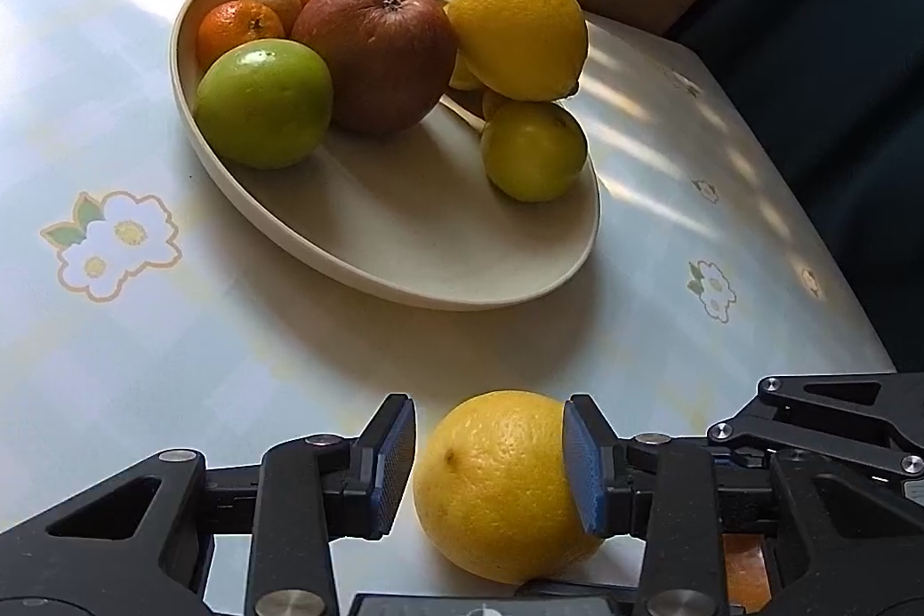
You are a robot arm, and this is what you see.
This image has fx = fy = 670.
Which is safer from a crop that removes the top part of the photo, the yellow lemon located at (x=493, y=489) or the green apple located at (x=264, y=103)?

the yellow lemon

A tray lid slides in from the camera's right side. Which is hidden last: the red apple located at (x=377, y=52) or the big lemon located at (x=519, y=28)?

the red apple

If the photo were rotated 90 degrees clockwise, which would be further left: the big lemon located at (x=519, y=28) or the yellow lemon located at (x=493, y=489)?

the yellow lemon

